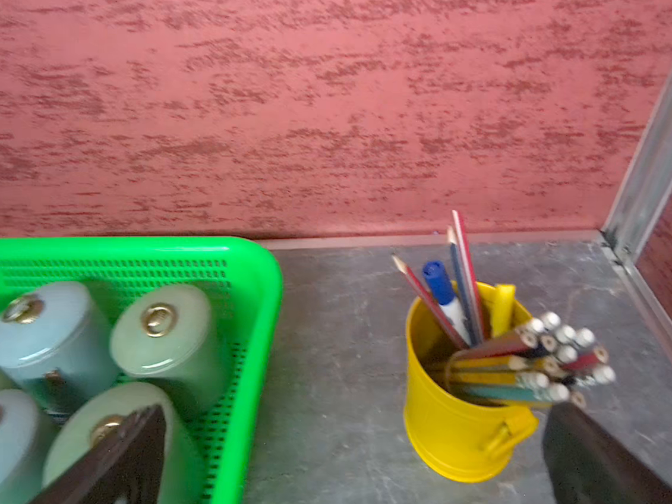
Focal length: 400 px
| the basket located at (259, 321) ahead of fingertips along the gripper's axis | 0.183 meters |
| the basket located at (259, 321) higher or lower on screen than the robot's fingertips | higher |
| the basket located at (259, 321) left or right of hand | left |
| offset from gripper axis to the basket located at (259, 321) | 0.072 meters left, 0.134 meters down |
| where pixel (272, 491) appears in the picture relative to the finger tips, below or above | below |
